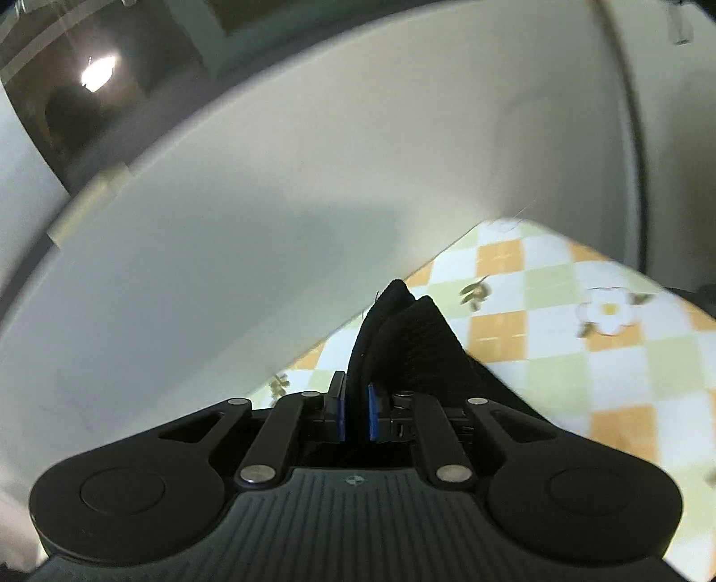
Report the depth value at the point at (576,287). The depth of the point at (576,287) is 24.3 cm.
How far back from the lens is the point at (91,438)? Looking through the camera, the point at (91,438) is about 30.1 cm away.
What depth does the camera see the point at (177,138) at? The point at (177,138) lies at roughly 20.5 cm from the camera.
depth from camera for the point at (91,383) The point at (91,383) is at a depth of 27.1 cm.
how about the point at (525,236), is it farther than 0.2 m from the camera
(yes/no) yes
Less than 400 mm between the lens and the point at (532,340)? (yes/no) yes
